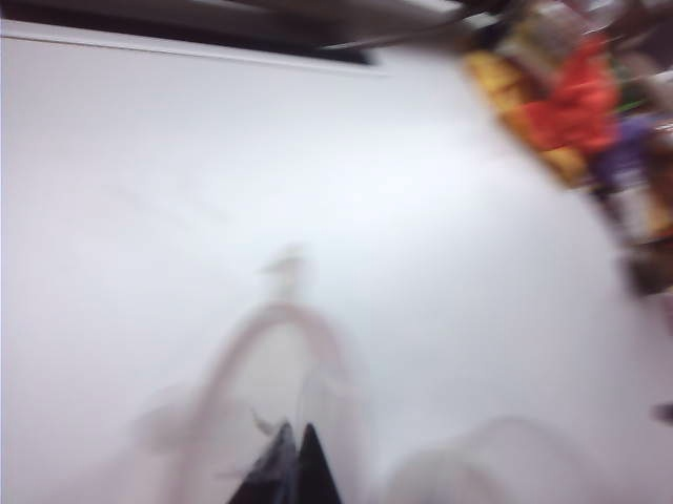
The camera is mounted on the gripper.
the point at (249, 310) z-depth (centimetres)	31
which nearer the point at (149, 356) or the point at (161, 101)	point at (149, 356)
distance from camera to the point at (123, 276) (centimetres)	27
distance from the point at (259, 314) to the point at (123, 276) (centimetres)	8
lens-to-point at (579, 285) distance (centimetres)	61
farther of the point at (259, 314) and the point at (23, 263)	point at (259, 314)
